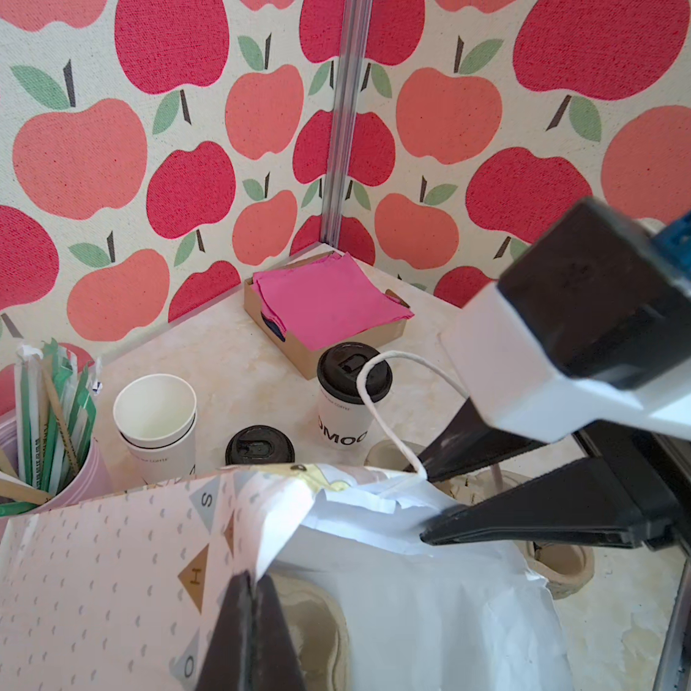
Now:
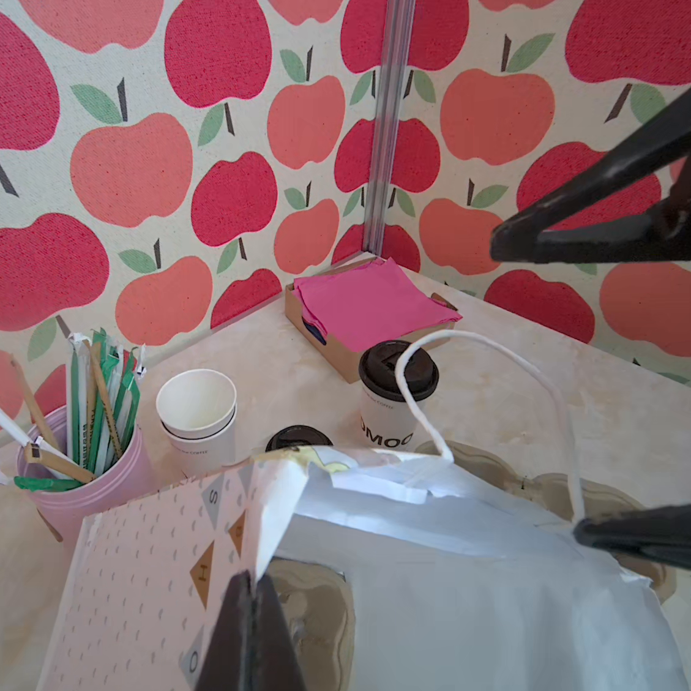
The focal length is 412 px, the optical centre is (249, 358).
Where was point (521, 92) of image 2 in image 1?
[471, 95]
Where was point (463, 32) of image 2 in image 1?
[419, 30]
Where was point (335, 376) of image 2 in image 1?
[294, 372]
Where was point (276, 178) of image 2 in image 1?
[234, 168]
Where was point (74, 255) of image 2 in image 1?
[19, 250]
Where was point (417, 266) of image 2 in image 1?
[372, 259]
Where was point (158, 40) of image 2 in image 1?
[108, 19]
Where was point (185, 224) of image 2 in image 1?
[140, 216]
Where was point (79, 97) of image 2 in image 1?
[20, 79]
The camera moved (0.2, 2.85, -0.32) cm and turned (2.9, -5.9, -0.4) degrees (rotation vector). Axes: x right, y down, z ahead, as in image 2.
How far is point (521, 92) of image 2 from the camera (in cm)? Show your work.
Same point in image 1: (471, 95)
Lens distortion: small, but non-square pixels can throw off triangulation
Estimated depth ≈ 65.2 cm
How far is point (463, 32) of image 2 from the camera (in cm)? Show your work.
Same point in image 1: (419, 30)
Lens distortion: small, but non-square pixels can throw off triangulation
Estimated depth ≈ 68.0 cm
